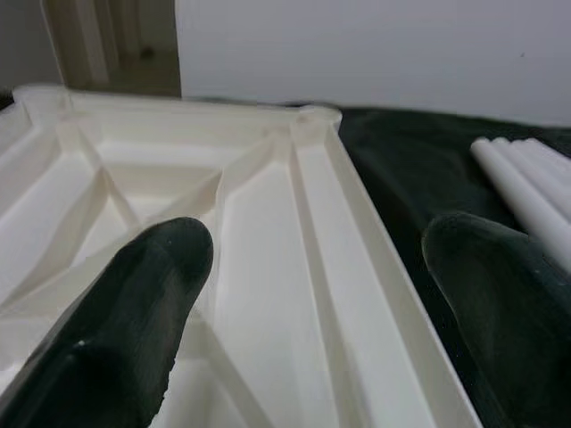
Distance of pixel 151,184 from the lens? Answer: 0.319 m.
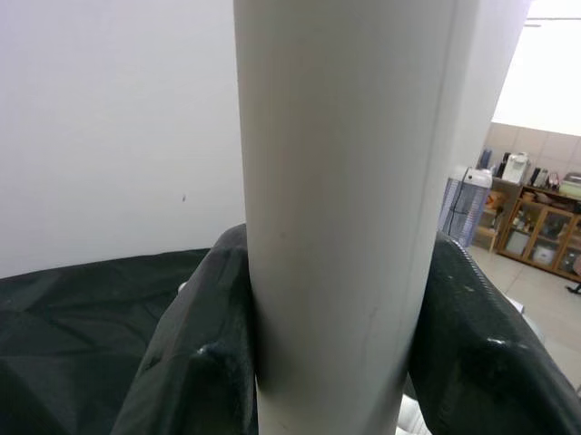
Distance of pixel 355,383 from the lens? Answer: 0.067 m.
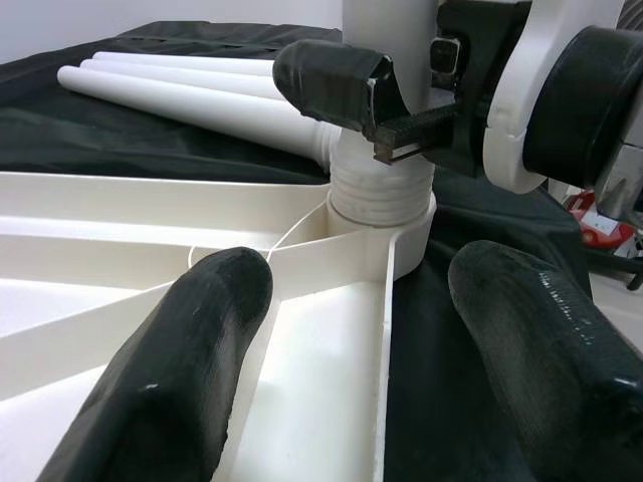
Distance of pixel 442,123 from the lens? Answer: 0.140 m.
